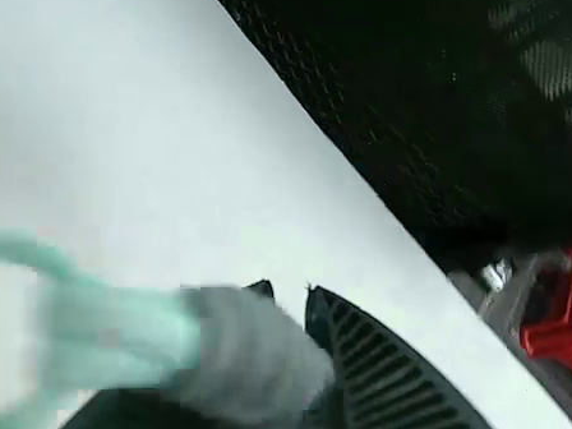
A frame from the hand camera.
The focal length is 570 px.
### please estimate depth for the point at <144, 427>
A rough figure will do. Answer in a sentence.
From the viewpoint of this photo, the point at <144, 427> is 89 millimeters away.

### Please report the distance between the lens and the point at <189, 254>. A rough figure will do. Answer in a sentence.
Relative to the camera, the point at <189, 254> sits at a depth of 305 millimeters.

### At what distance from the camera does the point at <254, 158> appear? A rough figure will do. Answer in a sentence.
Relative to the camera, the point at <254, 158> sits at a depth of 350 millimeters.

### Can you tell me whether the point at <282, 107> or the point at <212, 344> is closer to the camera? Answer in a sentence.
In the comparison between the point at <282, 107> and the point at <212, 344>, the closer to the camera is the point at <212, 344>.

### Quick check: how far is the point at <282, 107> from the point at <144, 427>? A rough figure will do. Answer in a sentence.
distance from the point at <282, 107> to the point at <144, 427> is roughly 306 millimeters

